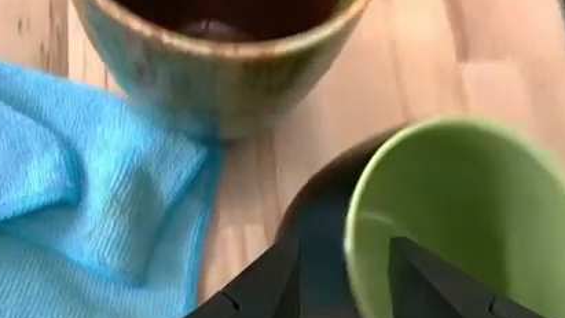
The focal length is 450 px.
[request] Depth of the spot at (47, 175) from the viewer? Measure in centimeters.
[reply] 19.3 cm.
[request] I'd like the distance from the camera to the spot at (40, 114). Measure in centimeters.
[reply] 21.0 cm.
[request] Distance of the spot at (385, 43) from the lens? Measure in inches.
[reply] 10.4 in.
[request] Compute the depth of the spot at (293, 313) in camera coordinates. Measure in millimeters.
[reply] 84 mm.
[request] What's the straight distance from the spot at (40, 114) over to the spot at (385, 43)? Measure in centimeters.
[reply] 18.7 cm.
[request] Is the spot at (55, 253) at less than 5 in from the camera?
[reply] No.
